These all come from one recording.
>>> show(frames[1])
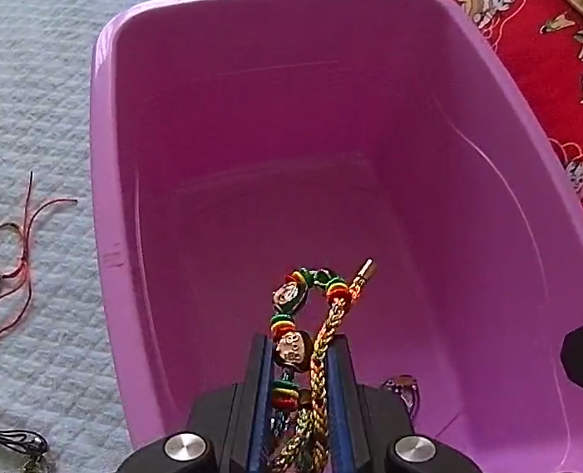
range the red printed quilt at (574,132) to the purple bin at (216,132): 0.268 meters
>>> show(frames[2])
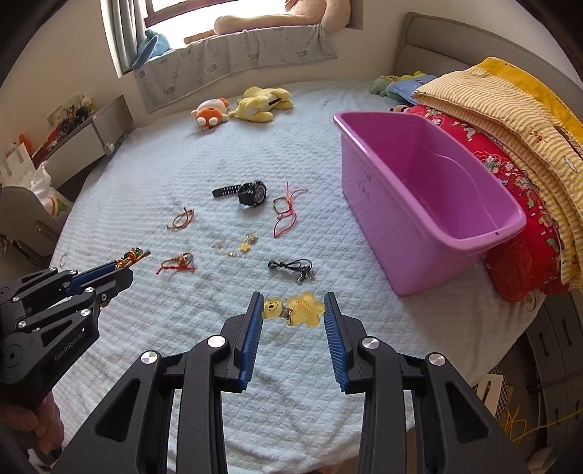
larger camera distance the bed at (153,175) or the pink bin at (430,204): The bed
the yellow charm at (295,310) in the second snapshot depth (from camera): 0.115 meters
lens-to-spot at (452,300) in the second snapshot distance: 0.330 meters
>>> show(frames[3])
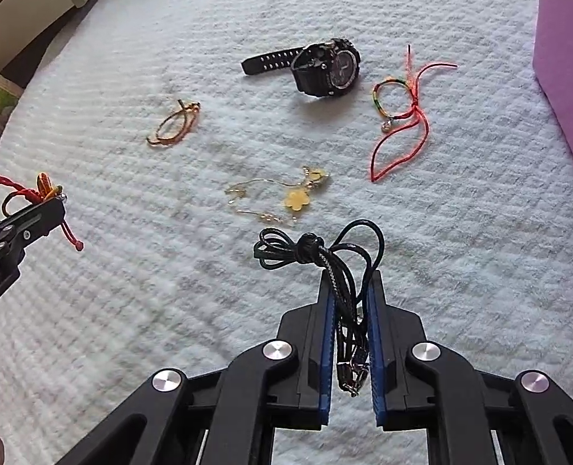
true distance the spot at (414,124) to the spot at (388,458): 0.257 meters
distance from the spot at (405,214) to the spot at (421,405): 0.199 meters
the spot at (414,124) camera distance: 0.268 meters
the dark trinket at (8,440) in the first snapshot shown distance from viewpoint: 0.322 meters
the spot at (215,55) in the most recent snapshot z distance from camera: 0.410 meters
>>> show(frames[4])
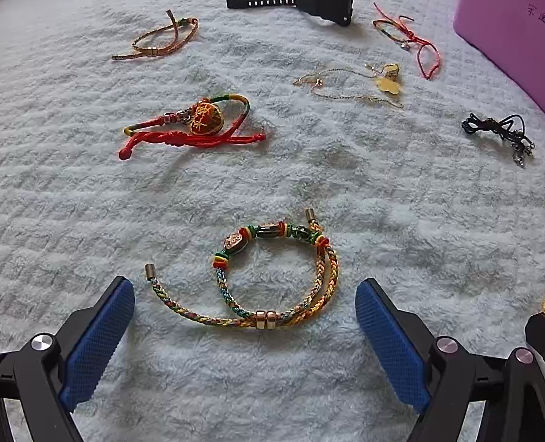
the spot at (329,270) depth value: 0.129 meters
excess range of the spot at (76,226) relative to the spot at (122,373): 0.029 meters
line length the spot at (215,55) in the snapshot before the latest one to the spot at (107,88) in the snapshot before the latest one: 0.214 meters
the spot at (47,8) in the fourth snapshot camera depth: 0.281 meters
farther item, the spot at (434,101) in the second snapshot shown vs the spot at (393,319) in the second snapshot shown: The spot at (434,101) in the second snapshot shown
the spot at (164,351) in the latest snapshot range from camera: 0.106 meters
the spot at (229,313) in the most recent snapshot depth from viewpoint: 0.117 meters
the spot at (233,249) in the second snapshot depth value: 0.421 meters
